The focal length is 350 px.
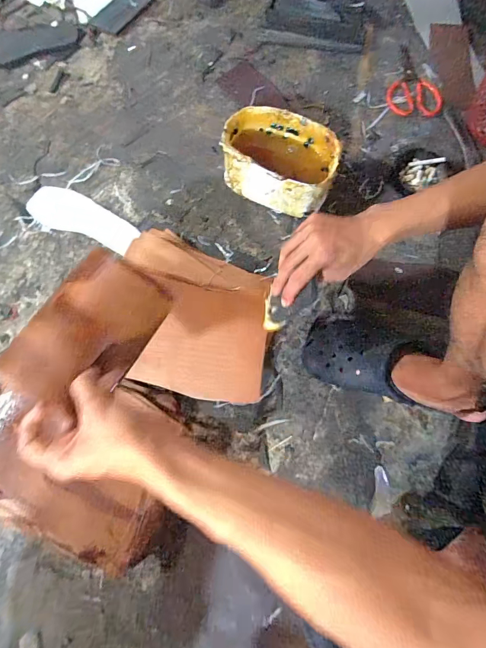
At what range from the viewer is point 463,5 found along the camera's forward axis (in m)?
0.699

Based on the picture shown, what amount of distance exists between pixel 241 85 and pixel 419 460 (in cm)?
79.1

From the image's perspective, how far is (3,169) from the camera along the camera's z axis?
2.187 ft

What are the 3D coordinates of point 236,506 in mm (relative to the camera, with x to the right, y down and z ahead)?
(-6, 135, 313)

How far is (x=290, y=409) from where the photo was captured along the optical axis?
0.611 m

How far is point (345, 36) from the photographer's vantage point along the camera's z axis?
70.1cm

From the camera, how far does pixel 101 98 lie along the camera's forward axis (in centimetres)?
70.2

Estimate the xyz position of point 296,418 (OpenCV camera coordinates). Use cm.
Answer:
(8.4, 13.7, 60.9)

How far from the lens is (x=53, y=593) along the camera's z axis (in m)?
0.590

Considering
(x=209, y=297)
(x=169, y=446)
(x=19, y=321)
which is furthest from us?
(x=19, y=321)

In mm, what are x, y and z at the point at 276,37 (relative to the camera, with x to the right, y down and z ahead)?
(76, -657, 693)

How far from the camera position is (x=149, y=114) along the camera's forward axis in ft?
2.263

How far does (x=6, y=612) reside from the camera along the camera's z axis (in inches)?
23.71

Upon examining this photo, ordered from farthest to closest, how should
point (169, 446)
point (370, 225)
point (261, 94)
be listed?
point (261, 94), point (370, 225), point (169, 446)

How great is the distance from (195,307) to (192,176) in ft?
0.978

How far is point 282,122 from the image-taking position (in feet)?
1.865

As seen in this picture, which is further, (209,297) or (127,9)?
(127,9)

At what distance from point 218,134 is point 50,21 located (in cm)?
53.4

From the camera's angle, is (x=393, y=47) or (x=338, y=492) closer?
(x=338, y=492)

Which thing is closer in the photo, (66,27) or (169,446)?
(169,446)

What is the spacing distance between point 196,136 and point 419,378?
602 millimetres

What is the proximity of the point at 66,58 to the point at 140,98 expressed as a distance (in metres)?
0.216

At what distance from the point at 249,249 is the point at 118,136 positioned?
0.371 metres
